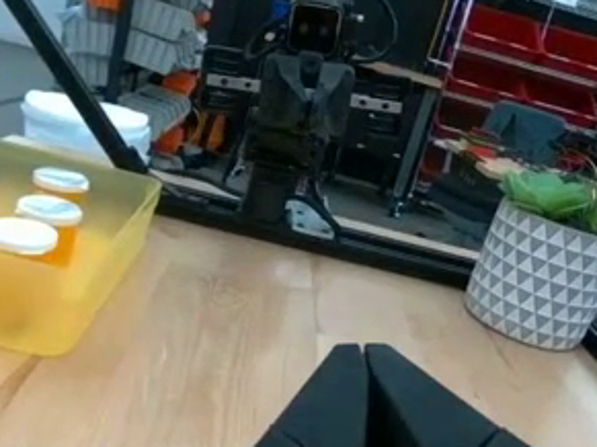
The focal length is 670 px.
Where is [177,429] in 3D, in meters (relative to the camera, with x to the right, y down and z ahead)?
(-0.071, 0.121, 0.385)

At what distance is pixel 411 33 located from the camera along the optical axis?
14.333 ft

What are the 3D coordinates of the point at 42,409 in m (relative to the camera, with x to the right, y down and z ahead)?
(-0.145, 0.105, 0.370)

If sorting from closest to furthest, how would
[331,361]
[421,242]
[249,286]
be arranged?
[331,361]
[249,286]
[421,242]

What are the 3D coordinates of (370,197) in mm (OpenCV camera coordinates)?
(412, -144, 3864)

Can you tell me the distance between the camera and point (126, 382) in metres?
0.42

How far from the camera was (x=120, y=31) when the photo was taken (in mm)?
2534

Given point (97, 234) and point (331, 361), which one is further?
point (97, 234)

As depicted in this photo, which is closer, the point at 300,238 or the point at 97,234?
the point at 97,234

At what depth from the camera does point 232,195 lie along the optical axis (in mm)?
845

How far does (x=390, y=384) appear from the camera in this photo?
0.286 feet

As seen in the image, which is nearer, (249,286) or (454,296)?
(249,286)

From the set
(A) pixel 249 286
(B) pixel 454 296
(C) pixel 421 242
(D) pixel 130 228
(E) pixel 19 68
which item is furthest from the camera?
(E) pixel 19 68

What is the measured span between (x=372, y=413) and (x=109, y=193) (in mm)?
576

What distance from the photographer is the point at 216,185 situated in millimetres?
863

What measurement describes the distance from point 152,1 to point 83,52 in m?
0.34

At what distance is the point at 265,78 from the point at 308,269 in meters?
0.22

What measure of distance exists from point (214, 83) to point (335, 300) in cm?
23.3

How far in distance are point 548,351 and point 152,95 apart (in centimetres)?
231.3

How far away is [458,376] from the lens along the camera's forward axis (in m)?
0.56

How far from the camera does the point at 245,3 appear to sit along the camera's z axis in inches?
149.81

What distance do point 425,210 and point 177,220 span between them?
3.05 meters

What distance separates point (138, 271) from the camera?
0.59 meters
